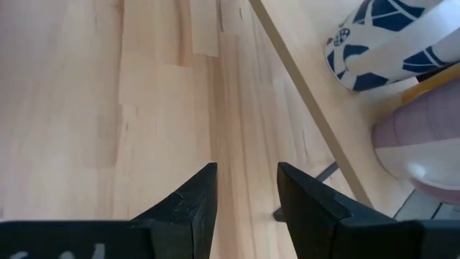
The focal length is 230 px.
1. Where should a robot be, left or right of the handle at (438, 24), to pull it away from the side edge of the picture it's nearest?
left
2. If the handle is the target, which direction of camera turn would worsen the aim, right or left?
left
